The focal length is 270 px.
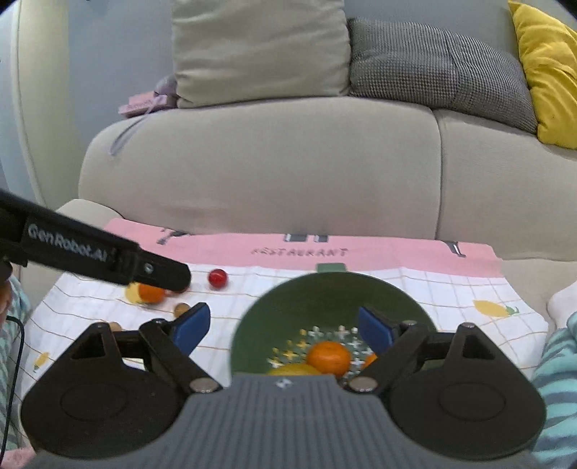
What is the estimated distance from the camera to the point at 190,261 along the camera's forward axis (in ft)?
1.535

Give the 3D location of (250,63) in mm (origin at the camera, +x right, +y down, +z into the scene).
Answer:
(-75, -389, 487)

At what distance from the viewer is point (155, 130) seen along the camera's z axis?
1.848 feet

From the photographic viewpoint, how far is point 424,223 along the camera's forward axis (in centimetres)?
48.5

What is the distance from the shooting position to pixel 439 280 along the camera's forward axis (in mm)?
380

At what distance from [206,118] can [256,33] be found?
228mm

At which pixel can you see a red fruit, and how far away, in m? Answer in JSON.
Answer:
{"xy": [217, 279], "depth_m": 0.396}

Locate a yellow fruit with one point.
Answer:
[296, 370]

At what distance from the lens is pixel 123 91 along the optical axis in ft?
2.223

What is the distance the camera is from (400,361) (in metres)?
0.067

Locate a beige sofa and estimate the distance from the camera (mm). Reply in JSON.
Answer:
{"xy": [260, 162], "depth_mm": 520}

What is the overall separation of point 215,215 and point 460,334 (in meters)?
0.537

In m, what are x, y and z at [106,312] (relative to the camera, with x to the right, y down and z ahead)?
(-0.286, 0.111, 0.355)

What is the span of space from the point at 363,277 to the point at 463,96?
473 mm

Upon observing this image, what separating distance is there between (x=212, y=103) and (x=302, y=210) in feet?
1.090

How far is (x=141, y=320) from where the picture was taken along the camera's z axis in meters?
0.347

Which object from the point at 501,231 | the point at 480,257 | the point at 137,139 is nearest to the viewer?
the point at 480,257

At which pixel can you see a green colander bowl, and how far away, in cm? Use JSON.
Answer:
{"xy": [325, 292], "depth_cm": 29.7}

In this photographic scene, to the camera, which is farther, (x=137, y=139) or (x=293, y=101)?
(x=137, y=139)

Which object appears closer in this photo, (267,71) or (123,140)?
(267,71)

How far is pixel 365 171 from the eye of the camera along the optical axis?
48.6cm
